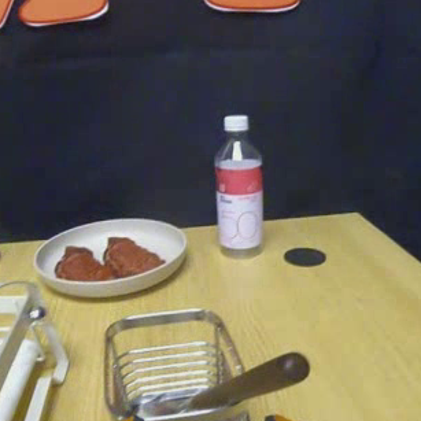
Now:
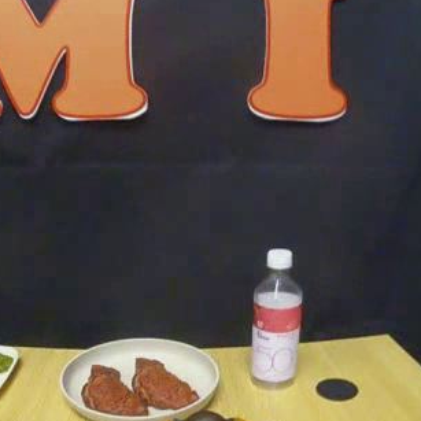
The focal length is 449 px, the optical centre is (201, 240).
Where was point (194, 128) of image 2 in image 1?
[153, 24]
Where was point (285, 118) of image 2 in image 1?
[241, 10]
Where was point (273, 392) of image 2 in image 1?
[241, 261]
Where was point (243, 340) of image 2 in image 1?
[212, 216]
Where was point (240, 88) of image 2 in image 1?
out of view
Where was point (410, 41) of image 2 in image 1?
out of view
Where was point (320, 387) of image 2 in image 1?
[288, 255]
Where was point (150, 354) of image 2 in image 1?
[121, 233]
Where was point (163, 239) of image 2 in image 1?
[130, 129]
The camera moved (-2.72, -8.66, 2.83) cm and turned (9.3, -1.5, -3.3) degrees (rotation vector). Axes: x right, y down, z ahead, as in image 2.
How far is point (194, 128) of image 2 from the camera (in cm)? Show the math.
Match in image 1: (153, 24)
Lens distortion: too large to triangulate
Estimated depth ≈ 61.7 cm
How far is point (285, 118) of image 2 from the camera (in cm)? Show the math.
Match in image 1: (241, 10)
Lens distortion: too large to triangulate
Estimated depth ≈ 61.4 cm
